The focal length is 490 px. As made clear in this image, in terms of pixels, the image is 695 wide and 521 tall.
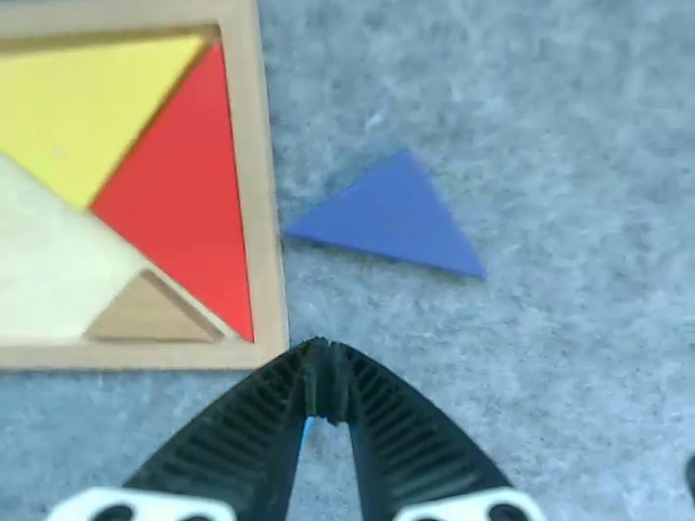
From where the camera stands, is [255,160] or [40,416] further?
[40,416]

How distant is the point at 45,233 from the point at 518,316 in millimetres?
164

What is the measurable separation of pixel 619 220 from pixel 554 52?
5.6 cm

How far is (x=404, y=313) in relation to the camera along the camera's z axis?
168mm

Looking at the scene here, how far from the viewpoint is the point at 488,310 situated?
0.545 feet

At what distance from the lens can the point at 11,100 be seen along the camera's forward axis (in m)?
0.148

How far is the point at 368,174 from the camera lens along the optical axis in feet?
0.488

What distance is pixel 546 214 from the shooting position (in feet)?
0.512

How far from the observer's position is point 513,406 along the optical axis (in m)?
0.174

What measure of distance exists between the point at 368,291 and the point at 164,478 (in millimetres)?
98

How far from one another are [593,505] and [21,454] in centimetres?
22.1

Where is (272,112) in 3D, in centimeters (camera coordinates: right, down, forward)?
(-2.8, -4.7, 15.4)

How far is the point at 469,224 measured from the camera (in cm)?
15.9

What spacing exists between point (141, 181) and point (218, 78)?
0.040m

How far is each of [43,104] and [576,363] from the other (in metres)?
0.189

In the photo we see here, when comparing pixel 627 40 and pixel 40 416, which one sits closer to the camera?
pixel 627 40

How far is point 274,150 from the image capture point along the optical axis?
0.157m

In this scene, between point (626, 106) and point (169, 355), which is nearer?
point (626, 106)

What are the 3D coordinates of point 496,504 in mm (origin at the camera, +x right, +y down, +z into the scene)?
(21, 37, 75)

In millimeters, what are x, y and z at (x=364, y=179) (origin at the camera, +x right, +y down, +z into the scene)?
(1, -25, 148)

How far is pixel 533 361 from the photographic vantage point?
0.169m
